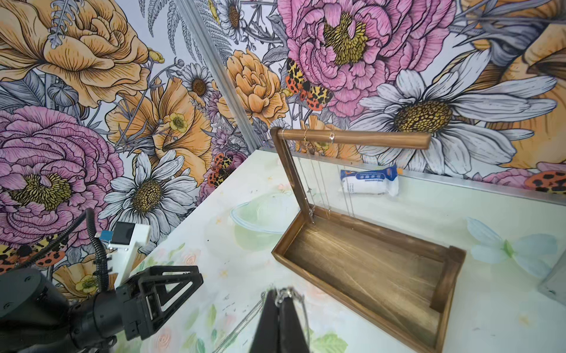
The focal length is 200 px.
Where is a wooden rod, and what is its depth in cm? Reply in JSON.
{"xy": [401, 140], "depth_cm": 23.0}
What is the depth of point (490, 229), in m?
0.356
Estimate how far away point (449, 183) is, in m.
0.455
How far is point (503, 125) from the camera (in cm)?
35.1
